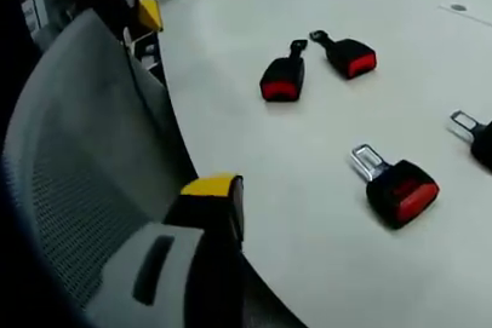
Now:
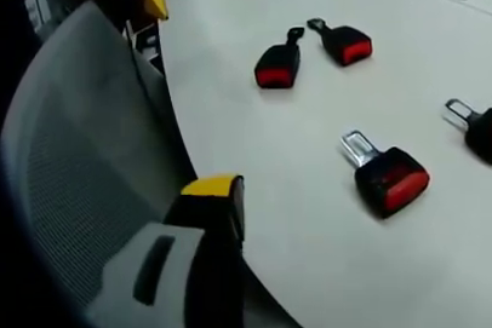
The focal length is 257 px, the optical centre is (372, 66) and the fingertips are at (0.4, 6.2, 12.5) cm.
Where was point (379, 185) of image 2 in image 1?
[391, 198]
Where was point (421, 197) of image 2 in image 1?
[430, 208]
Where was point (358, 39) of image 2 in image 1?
[362, 52]
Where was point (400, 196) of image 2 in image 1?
[411, 208]
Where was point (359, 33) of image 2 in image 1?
[363, 46]
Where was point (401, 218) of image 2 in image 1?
[412, 229]
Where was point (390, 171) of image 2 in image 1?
[401, 184]
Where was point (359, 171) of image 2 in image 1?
[370, 184]
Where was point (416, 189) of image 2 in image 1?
[426, 201]
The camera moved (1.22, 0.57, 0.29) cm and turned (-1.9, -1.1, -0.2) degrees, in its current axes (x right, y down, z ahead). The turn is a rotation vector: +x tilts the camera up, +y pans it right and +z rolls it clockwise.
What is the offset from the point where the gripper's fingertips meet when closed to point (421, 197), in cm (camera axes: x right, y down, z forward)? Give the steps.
In image 1: (430, 208)
Lens distortion: too large to triangulate
Depth ≈ 19.6 cm
Right of the camera ≈ 4.1 cm
Down from the camera ≈ 11.2 cm
Offset = (right, down, depth) - fingertips = (4.1, 11.2, 19.6) - (0.4, 6.2, 12.5) = (3.7, 5.0, 7.1) cm
Between the fingers? no
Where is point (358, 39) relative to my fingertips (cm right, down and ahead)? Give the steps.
In image 1: (362, 52)
Lens distortion: small
Corrected for the turn = (362, 52) rotated by (1.9, 1.1, 0.2) degrees = (367, 43)
Shift in x = 367 - 358 = 9 px, too small to triangulate
Depth ≈ 34.7 cm
Right of the camera = (x - centre x) · depth / focal length = (358 - 372) · 34.7 / 257 = -1.9 cm
Down from the camera = (y - centre y) · depth / focal length = (39 - 66) · 34.7 / 257 = -3.6 cm
Offset = (right, down, depth) - fingertips = (-1.9, -3.6, 34.7) - (0.4, 6.2, 12.5) = (-2.3, -9.8, 22.2) cm
Between the fingers? no
